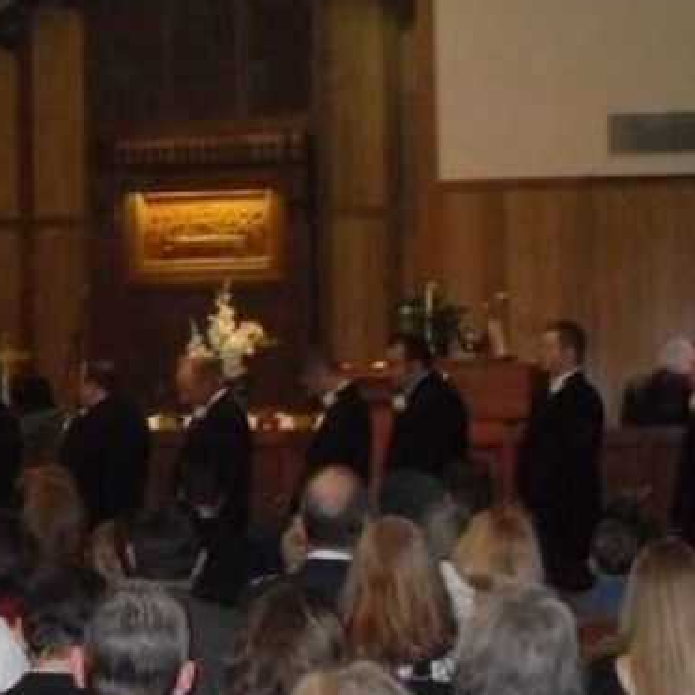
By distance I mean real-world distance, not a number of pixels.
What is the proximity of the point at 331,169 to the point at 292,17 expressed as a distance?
3.77 ft

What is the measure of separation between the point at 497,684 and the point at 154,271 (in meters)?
11.9

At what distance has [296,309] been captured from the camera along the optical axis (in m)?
15.7

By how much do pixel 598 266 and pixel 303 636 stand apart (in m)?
10.1

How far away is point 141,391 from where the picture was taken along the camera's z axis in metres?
15.9

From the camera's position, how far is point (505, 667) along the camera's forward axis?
4280mm

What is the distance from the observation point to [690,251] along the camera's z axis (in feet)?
45.9

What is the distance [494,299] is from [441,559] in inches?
301

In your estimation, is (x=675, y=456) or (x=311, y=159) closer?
(x=675, y=456)

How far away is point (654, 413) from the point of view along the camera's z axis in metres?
13.1

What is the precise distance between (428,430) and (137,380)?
19.5ft

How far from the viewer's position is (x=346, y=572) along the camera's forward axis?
5.81 meters

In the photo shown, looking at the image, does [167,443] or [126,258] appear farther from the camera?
[126,258]

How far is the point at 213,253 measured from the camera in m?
16.0

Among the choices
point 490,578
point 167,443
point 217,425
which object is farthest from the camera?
point 167,443

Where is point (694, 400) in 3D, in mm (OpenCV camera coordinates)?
(1624, 251, 10485)

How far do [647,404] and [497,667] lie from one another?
8993 millimetres

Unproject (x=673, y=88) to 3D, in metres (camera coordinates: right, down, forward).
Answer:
(2.02, -1.61, 13.92)

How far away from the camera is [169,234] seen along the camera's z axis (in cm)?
1600

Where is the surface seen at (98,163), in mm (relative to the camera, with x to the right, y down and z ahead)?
(-1846, -1364, 16250)

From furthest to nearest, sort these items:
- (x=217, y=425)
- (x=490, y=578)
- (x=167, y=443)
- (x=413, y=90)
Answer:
(x=413, y=90) > (x=167, y=443) > (x=217, y=425) > (x=490, y=578)

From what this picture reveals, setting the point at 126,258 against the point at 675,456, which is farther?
the point at 126,258

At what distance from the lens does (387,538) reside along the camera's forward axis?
499 centimetres
